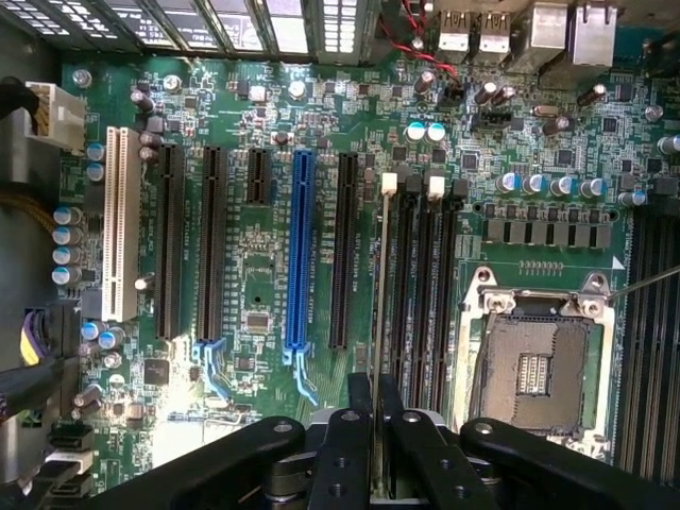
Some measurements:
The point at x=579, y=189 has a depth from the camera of 20 centimeters.
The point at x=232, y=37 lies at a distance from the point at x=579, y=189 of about 17 centimeters.
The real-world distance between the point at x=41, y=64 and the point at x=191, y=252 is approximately 11 centimeters.
